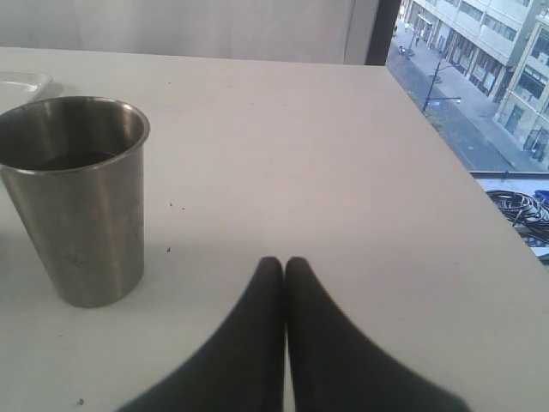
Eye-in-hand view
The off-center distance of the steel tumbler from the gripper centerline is 4.3in left.
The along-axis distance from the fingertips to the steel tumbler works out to 4.7in.
